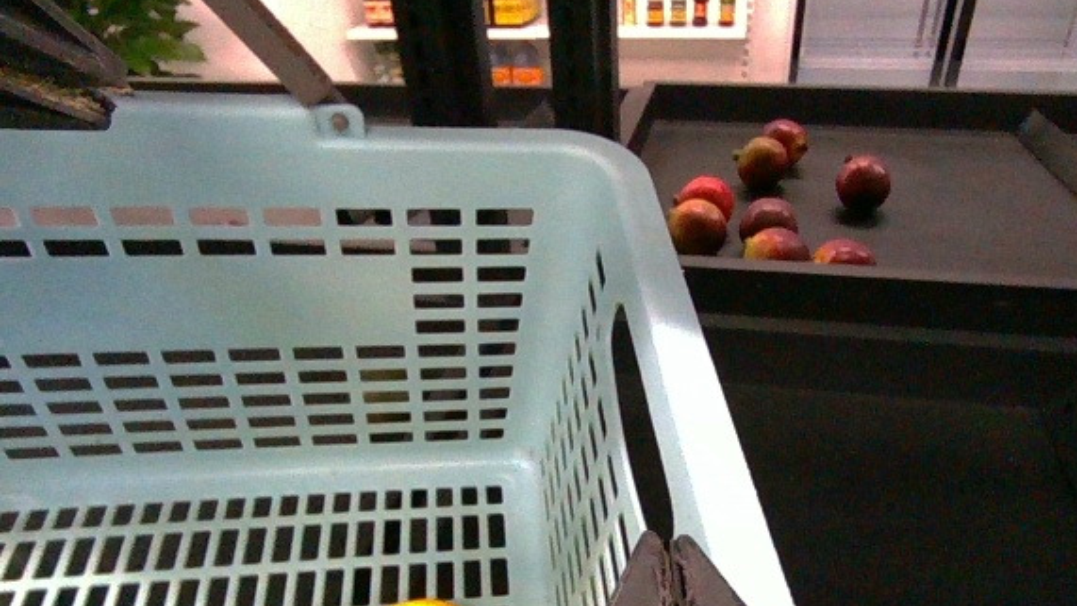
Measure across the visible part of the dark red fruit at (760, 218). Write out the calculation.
Actual size ≈ 7.2 cm
Endpoints: (739, 222), (795, 212)
Size in the image = √((795 − 739)² + (222 − 212)²) = 57 px
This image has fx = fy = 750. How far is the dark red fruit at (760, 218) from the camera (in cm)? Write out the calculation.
Depth = focal length × actual size ÷ size in the image = 750 × 7.2 ÷ 57 = 94.7 cm
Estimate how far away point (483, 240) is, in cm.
34.5
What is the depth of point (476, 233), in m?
0.331
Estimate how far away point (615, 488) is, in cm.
28.0
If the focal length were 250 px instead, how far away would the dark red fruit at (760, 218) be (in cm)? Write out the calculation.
Depth = focal length × actual size ÷ size in the image = 250 × 7.2 ÷ 57 = 31.6 cm
